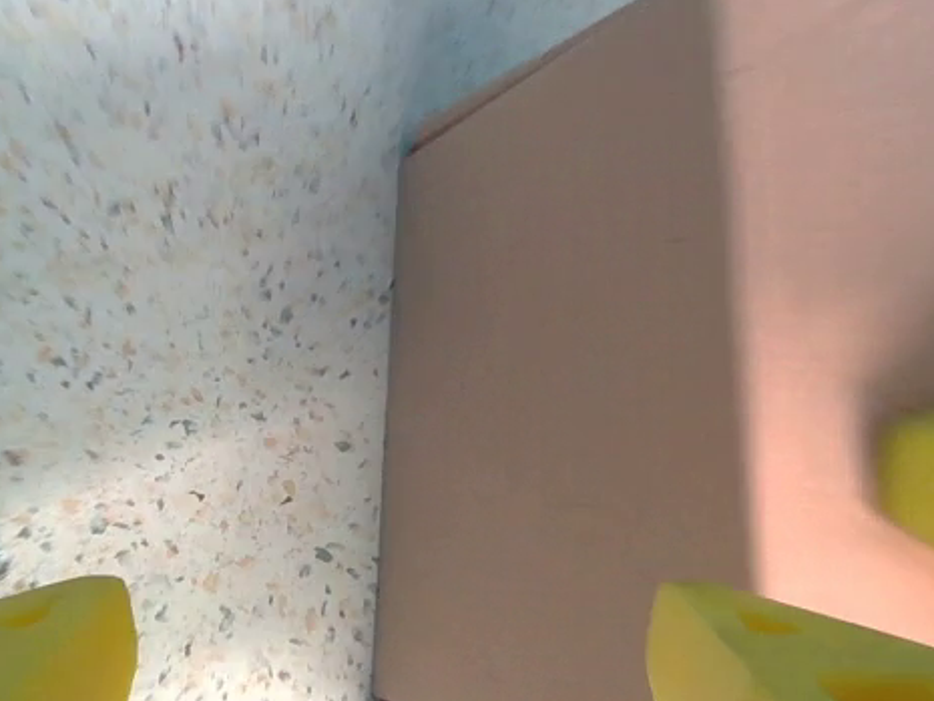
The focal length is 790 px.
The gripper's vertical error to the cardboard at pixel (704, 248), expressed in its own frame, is 0.028 m up.
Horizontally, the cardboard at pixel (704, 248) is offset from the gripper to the right.
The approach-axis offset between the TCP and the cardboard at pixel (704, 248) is 0.051 m.
